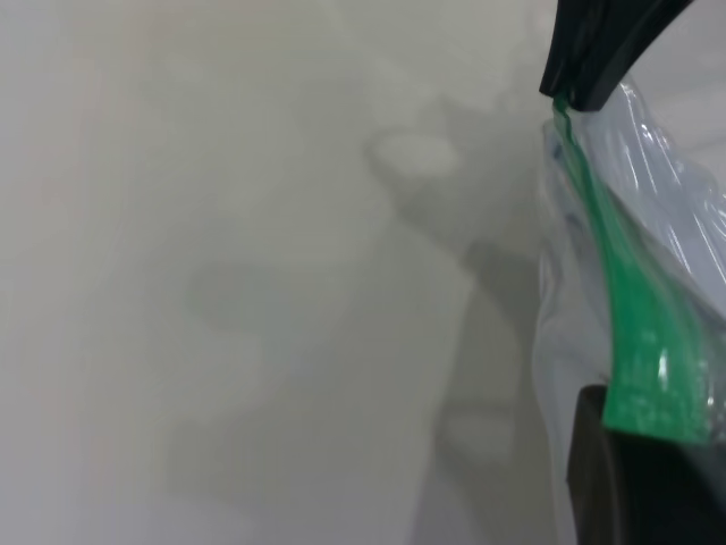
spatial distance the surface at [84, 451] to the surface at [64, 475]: 1.0 cm
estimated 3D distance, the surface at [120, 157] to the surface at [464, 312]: 17.8 cm
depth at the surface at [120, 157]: 33.2 cm
